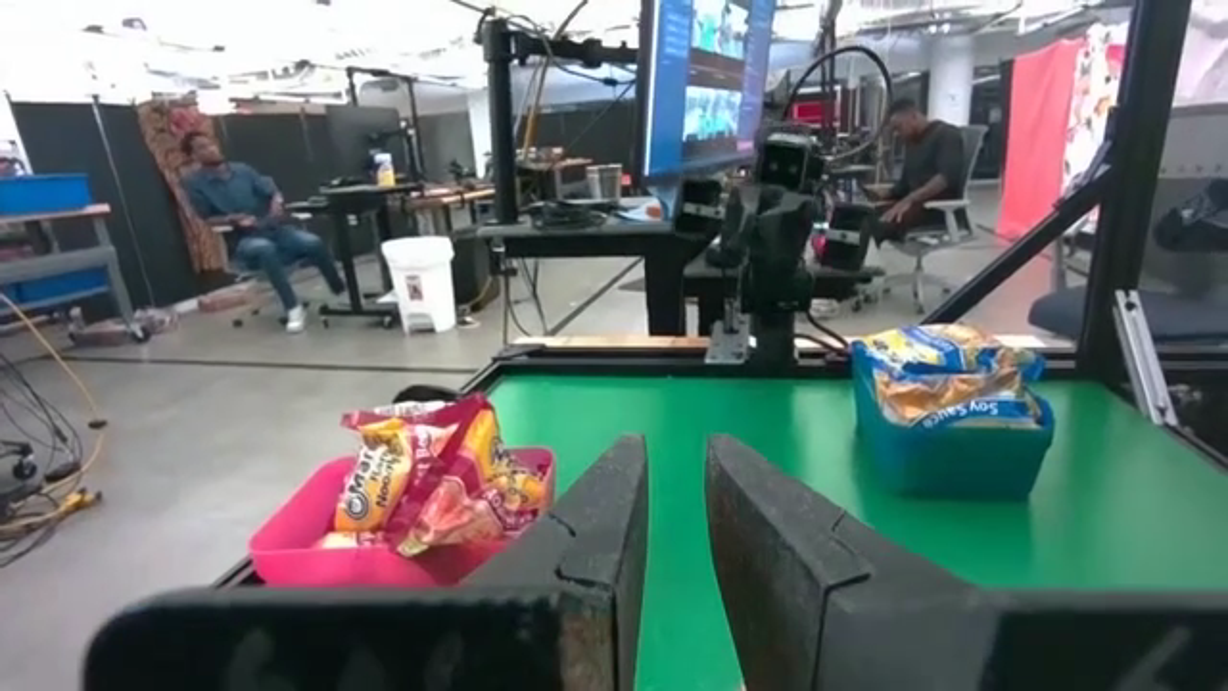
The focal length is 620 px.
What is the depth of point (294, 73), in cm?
501.9
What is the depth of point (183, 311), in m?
5.075
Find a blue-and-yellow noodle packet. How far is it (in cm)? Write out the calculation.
Position in the image: (952, 377)
Endpoints: (870, 377), (1039, 377)
Size in the image = 1039 - 870 = 169 px
Real size ≈ 13.7 cm
Depth = focal length · real size / size in the image = 620 · 13.7 / 169 = 50.3 cm
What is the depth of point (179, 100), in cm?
484.7
